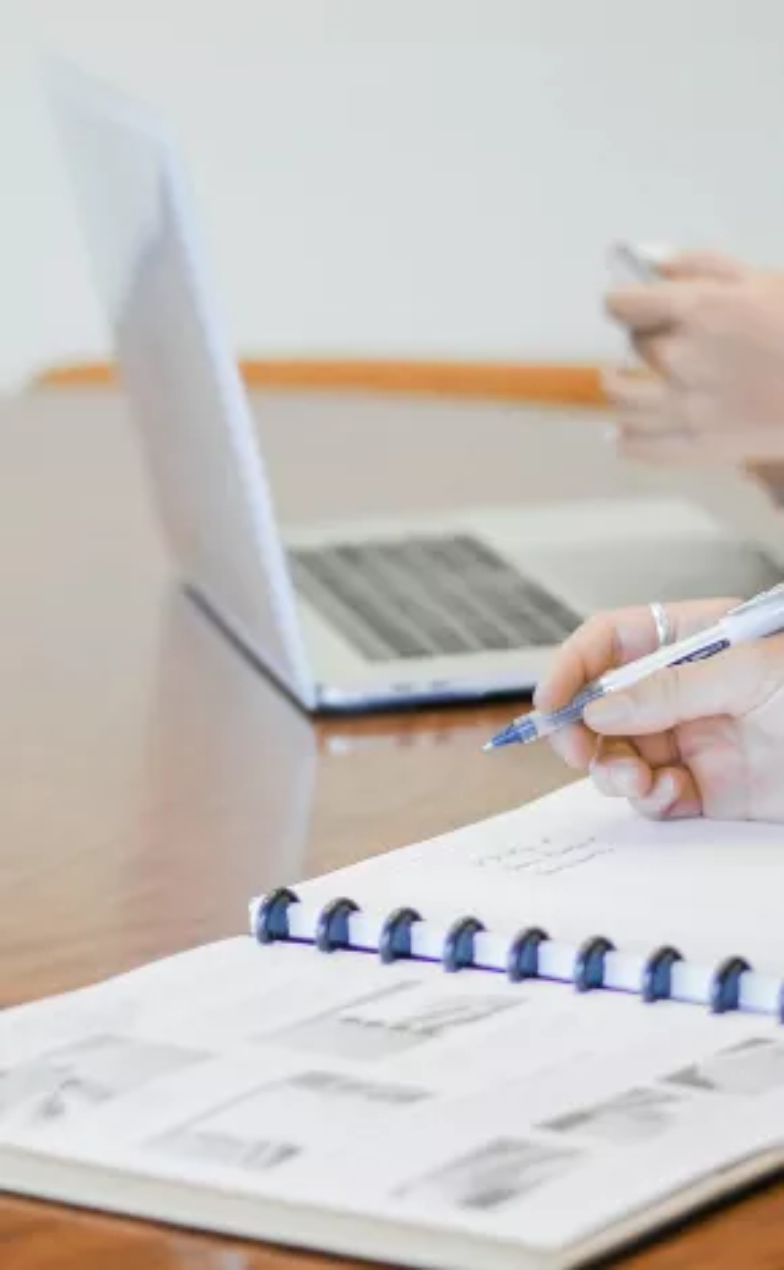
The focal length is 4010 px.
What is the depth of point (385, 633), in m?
1.624
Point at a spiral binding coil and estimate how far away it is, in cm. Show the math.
Position in the image: (517, 952)
Edges: (258, 914), (782, 995)
Size in pixels = sqrt((782 - 258)^2 + (995 - 914)^2) = 530 px
Physical size: about 15.8 cm
Depth = focal length * physical size / size in pixels = 4010 * 15.8 / 530 = 119.5 cm
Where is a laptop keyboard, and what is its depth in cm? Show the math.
Position in the image: (428, 598)
Edges: (296, 579), (579, 620)
Size in pixels = sqrt((579 - 296)^2 + (620 - 579)^2) = 286 px
Physical size: about 12.0 cm
Depth = focal length * physical size / size in pixels = 4010 * 12.0 / 286 = 168.3 cm
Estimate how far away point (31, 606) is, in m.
1.740
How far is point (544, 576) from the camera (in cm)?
172.3
